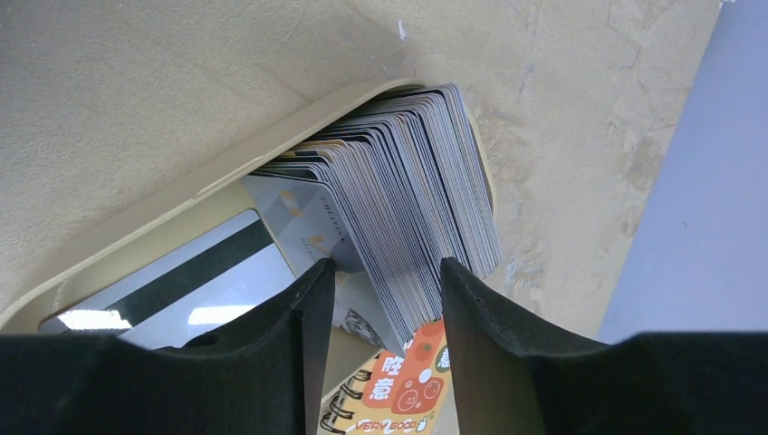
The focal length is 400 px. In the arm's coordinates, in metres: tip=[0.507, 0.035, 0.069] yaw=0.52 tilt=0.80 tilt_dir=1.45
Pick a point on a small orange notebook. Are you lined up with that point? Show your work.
Small orange notebook: pixel (388, 401)
Spot straight below the gripper: (387, 264)
Error right in the picture ≈ 0.026 m
Error up in the picture ≈ -0.107 m
Picture right, in the arm's axes = (cos(yaw), sin(yaw)) = (cos(0.52), sin(0.52)) = (0.868, 0.497)
Picture up, in the arm's axes = (-sin(yaw), cos(yaw)) = (-0.497, 0.868)
Move = error right × picture right + error up × picture up = 0.026 × (0.868, 0.497) + (-0.107) × (-0.497, 0.868) = (0.076, -0.080) m
Target = tip + move = (0.507, 0.035) + (0.076, -0.080) = (0.583, -0.045) m
Length of the move = √(0.076² + (-0.080)²) = 0.110 m
Lined up (within 0.02 m)? 0.110 ≥ 0.02, so no
